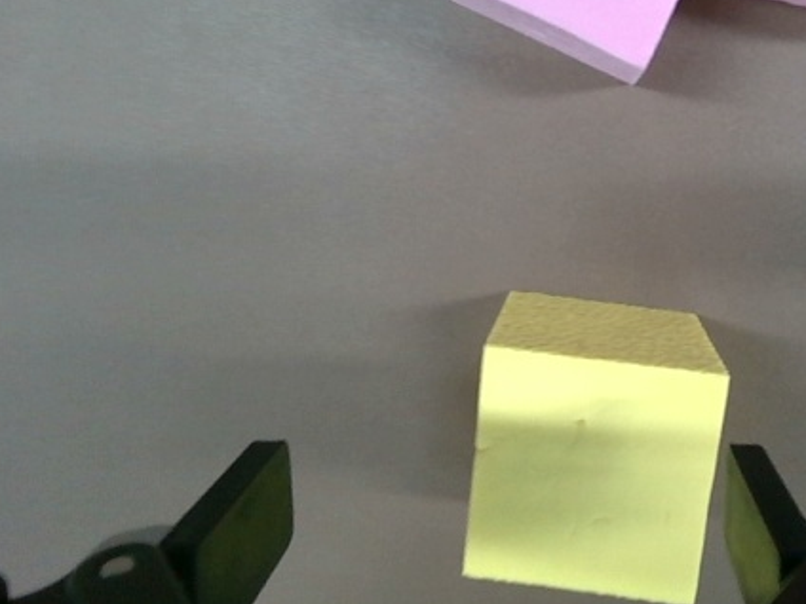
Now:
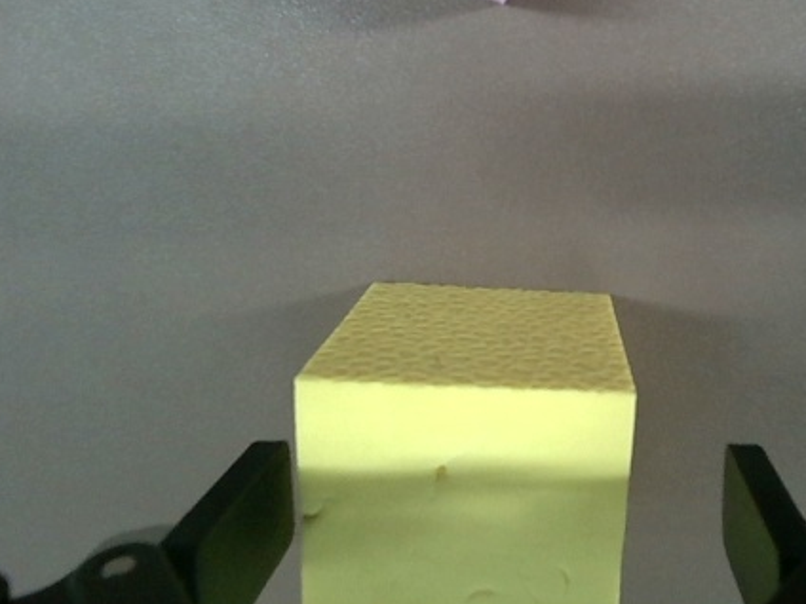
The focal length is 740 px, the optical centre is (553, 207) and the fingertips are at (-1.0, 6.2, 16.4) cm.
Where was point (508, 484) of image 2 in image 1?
[628, 437]
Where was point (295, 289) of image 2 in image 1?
[448, 292]
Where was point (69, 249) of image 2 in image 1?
[276, 248]
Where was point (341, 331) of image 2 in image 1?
[502, 320]
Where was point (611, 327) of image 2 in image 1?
[701, 335]
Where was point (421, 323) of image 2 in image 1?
[558, 320]
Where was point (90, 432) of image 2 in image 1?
[272, 392]
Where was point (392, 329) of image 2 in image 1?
[539, 322]
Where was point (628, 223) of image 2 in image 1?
[714, 259]
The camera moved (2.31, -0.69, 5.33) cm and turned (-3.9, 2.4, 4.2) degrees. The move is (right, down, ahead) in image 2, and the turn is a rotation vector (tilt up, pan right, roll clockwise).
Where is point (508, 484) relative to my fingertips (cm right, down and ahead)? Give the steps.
Same point in image 1: (628, 437)
Lens distortion: small
With the camera's turn undone = (628, 437) rotated by (3.9, -2.4, -4.2) degrees = (610, 377)
Parallax in y = 377 - 484 = -107 px
Pixels from centre = 377 - 207 = 170 px
Depth = (focal length · move down - pixels from centre · move ahead) / parallax = (740 · (-0.69) - 170 · 5.33) / (-107) = (-510.6 - 906.1) / (-107) = -1416.7 / (-107) = 13.2 cm
Right of the camera = (x - centre x) · depth / focal length = (508 - 553) · 13.2 / 740 = -0.8 cm
Down from the camera = (y - centre y) · depth / focal length = (484 - 207) · 13.2 / 740 = 4.9 cm
From the fingertips = (right, down, depth) - fingertips = (-0.8, 4.9, 13.2) - (-1.0, 6.2, 16.4) = (0.2, -1.3, -3.2) cm
Between the fingers? maybe
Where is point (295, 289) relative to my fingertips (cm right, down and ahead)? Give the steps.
Same point in image 1: (448, 292)
Lens distortion: small
With the camera's turn undone = (448, 292) rotated by (3.9, -2.4, -4.2) degrees = (422, 250)
Parallax in x = 422 - 295 = 127 px
Pixels from centre = 422 - 553 = -131 px
Depth = (focal length · move right - pixels from centre · move ahead) / parallax = (740 · 2.31 - (-131) · 5.33) / 127 = (1709.4 - (-698.23)) / 127 = 2407.63 / 127 = 19.0 cm
Right of the camera = (x - centre x) · depth / focal length = (295 - 553) · 19.0 / 740 = -6.6 cm
Down from the camera = (y - centre y) · depth / focal length = (289 - 207) · 19.0 / 740 = 2.1 cm
From the fingertips = (right, down, depth) - fingertips = (-6.6, 2.1, 19.0) - (-1.0, 6.2, 16.4) = (-5.6, -4.1, 2.6) cm
Between the fingers? no
